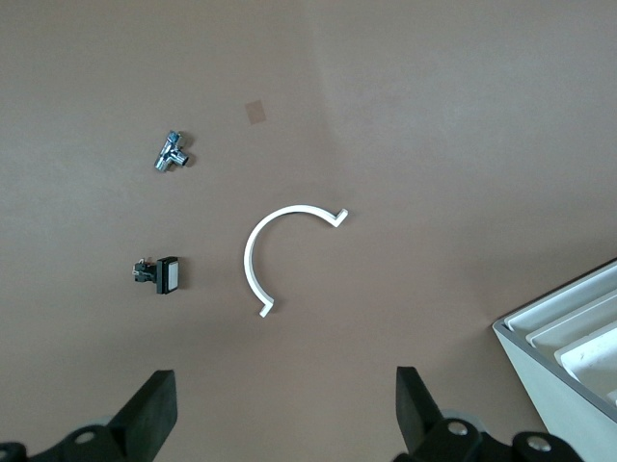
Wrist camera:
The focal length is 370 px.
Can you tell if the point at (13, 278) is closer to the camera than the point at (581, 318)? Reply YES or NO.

NO

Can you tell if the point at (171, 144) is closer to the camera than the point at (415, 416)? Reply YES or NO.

NO

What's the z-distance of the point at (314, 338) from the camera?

Somewhere near 0.577 m.

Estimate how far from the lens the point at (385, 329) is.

Approximately 0.575 m.

